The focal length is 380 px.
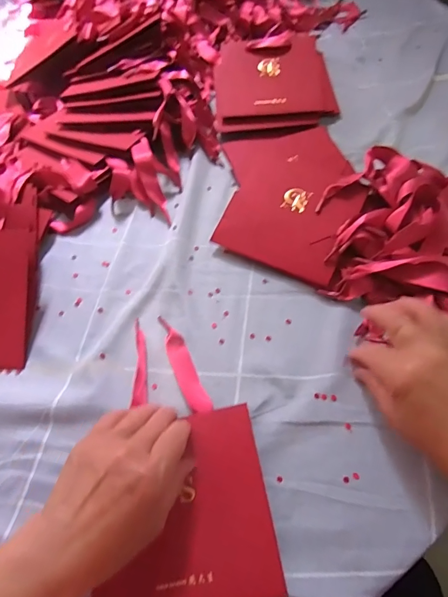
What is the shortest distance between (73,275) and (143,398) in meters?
0.179

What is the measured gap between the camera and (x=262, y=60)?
560mm

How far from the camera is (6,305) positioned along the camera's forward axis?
375mm

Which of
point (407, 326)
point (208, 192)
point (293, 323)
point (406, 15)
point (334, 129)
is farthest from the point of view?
point (406, 15)

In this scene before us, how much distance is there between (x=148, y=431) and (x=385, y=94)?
0.586 meters

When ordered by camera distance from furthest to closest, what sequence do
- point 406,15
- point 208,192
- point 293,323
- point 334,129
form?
point 406,15, point 334,129, point 208,192, point 293,323

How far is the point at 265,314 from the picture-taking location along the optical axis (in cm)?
39.5

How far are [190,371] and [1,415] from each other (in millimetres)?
180

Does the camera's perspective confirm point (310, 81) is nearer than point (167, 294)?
No

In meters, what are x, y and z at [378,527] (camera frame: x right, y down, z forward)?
(0.120, 0.178, 0.296)

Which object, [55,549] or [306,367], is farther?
[306,367]

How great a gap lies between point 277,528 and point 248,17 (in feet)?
2.498

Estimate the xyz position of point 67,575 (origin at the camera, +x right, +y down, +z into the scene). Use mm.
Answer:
(-93, 166, 227)

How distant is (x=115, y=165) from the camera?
1.546 ft

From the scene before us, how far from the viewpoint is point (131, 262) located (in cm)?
43.7

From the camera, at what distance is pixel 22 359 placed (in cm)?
37.9

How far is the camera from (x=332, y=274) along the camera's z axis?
0.397 m

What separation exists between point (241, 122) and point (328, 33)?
316mm

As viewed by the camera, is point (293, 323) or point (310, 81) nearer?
point (293, 323)

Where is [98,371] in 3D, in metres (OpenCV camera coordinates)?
(-0.120, 0.069, 0.364)

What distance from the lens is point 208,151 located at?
52.1cm

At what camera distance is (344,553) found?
289 mm

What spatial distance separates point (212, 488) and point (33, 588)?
13.4 cm
